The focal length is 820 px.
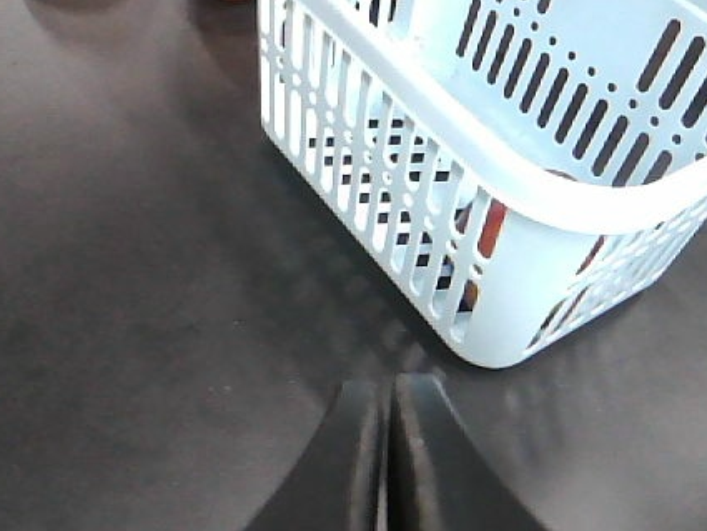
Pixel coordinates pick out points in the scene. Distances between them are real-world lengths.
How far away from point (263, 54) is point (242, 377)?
17.9cm

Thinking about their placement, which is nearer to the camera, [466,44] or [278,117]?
[278,117]

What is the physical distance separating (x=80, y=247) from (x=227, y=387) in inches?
4.74

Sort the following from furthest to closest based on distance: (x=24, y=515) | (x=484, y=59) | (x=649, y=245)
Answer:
1. (x=484, y=59)
2. (x=649, y=245)
3. (x=24, y=515)

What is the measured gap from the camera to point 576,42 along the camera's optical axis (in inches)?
19.49

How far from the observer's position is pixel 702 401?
446mm

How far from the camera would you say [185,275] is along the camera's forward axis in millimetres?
456

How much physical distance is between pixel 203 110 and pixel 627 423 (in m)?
0.326

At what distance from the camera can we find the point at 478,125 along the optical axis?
12.78 inches

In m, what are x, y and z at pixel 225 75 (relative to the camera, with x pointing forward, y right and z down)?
(0.572, -0.089, -0.132)

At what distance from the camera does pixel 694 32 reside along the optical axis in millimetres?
429

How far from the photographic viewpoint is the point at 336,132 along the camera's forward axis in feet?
1.429

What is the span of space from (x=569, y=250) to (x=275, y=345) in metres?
0.166

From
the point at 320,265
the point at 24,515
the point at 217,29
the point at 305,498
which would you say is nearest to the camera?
the point at 305,498

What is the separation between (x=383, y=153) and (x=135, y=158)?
0.180 meters

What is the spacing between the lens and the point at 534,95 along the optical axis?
0.560 m

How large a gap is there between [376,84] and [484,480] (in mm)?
316

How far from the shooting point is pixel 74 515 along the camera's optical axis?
365 mm

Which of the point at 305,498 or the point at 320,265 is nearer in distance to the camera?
the point at 305,498

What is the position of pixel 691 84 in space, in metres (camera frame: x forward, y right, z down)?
(0.440, 0.183, -0.099)

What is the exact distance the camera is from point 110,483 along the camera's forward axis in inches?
14.79

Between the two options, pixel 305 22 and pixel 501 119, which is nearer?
pixel 305 22

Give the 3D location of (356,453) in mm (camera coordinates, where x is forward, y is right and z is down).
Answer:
(93, 0, 21)
